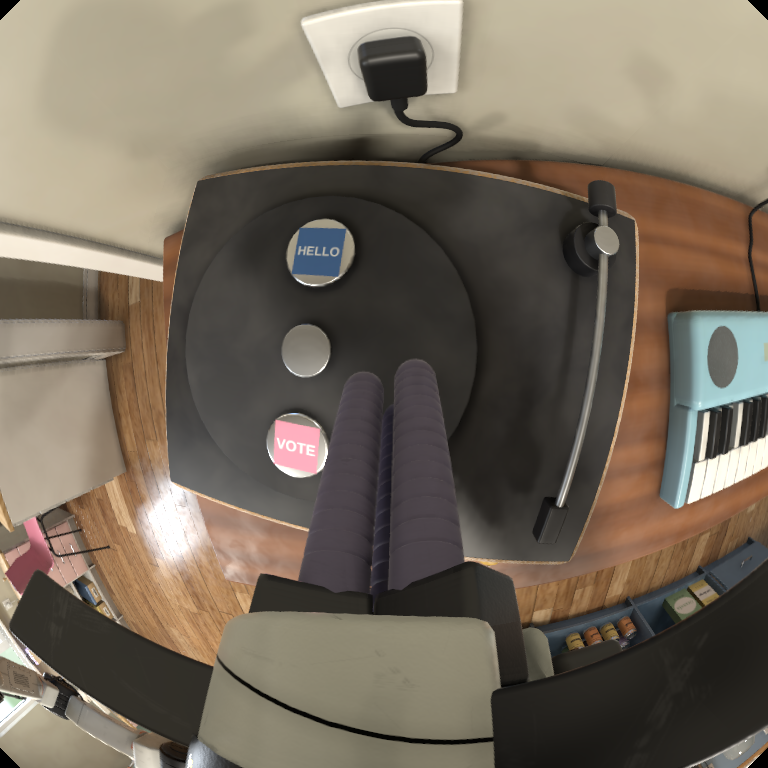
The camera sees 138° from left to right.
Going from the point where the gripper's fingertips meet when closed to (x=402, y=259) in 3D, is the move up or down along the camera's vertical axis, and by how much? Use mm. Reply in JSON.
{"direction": "up", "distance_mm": 73}

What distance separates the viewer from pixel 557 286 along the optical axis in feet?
0.56

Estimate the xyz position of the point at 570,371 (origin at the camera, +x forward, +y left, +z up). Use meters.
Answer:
(0.177, -0.118, 0.008)

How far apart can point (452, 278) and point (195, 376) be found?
185 mm

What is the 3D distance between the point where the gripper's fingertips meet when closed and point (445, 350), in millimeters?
51

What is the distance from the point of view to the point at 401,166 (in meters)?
0.18

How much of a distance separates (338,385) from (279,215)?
0.387 feet

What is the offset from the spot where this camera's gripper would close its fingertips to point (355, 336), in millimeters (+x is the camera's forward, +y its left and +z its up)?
(42, 21, 29)

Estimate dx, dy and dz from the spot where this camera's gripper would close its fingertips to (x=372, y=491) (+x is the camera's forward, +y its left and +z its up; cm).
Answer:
(-5.7, 0.7, -2.8)

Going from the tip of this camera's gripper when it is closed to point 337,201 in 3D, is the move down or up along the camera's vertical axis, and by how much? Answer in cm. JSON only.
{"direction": "up", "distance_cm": 11.5}

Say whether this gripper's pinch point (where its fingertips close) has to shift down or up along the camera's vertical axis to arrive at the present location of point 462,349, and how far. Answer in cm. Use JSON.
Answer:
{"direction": "up", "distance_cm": 2.1}

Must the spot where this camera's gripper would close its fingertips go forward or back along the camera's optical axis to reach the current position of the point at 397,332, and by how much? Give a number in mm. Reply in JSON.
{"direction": "forward", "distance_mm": 38}

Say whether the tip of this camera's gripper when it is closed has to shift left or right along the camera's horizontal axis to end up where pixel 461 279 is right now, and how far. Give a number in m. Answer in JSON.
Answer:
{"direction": "right", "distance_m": 0.042}

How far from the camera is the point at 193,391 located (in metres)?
0.20

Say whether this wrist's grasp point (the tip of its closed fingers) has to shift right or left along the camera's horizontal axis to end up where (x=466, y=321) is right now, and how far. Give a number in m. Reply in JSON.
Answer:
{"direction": "right", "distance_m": 0.042}

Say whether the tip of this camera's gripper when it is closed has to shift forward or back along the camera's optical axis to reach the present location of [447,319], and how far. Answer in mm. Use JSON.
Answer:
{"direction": "forward", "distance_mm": 34}

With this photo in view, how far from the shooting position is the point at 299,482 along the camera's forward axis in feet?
0.65

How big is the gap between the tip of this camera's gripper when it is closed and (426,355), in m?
0.05

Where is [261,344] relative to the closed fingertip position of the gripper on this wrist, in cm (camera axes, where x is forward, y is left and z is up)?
(5.0, 8.2, 2.7)

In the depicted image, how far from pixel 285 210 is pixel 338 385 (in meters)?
0.12
